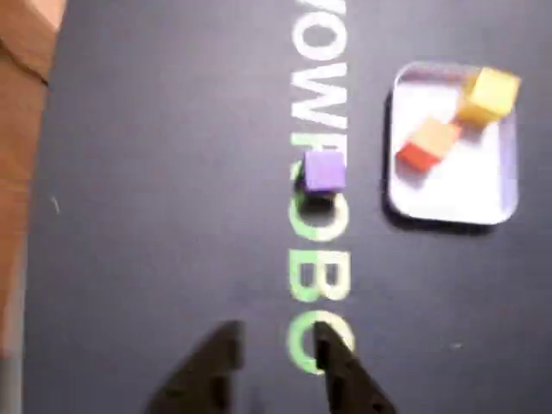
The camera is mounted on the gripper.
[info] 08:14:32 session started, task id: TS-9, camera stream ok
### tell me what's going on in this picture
a purple cube sits on a dark mat with big white and green letters running down it. to the right is a white tray holding a yellow block and an orange-red block. the dark, blurry tips of a gripper show at the bottom, and there's a brownish surface along the left edge.

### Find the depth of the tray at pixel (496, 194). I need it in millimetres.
approx. 237 mm

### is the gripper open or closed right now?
it looks open, with a gap between the two dark blurry fingers at the bottom.

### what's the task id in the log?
the task id is TS-9.

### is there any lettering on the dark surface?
yes, there is

